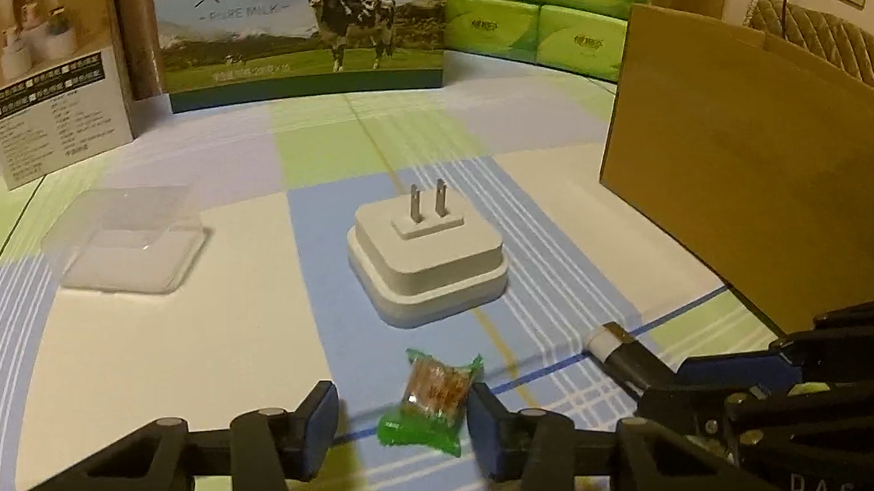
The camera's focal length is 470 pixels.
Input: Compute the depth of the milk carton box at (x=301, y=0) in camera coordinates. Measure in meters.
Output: It's roughly 0.345 meters from the lens.
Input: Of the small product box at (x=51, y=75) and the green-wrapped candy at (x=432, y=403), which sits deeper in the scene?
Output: The small product box is further away.
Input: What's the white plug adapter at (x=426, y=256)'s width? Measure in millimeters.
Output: Around 63 millimeters, I'd say.
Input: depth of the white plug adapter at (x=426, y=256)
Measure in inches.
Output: The white plug adapter at (x=426, y=256) sits about 7.4 inches away.
